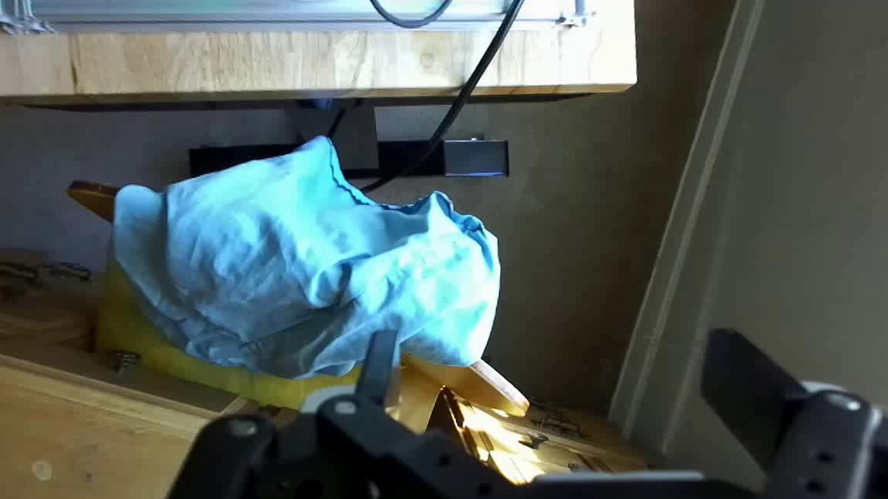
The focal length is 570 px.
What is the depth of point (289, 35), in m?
0.546
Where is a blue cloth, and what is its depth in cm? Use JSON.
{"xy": [275, 265], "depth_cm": 49.6}
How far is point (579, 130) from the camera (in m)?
1.237
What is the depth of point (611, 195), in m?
1.256
